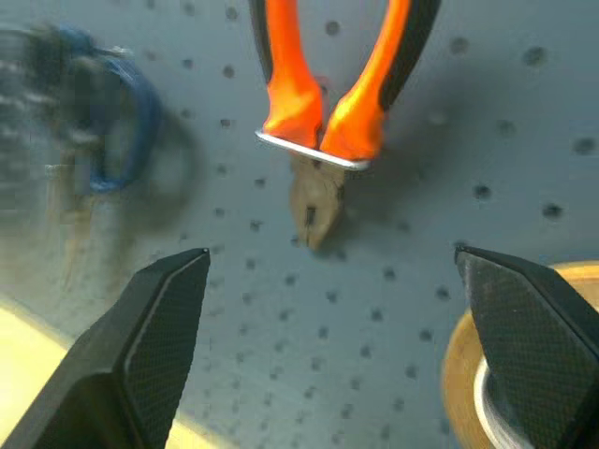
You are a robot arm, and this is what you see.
For my depth test, please say which of the spot at <210, 52> and the spot at <532, 228> is the farther object.
a) the spot at <210, 52>
b) the spot at <532, 228>
a
Tell me how far into the scene the spot at <217, 379> sits, measured from the camera.
a) 271mm
b) 165mm
a
What margin of depth does the spot at <249, 300> have over the spot at <583, 212>?
a) 93mm
b) 59mm
a
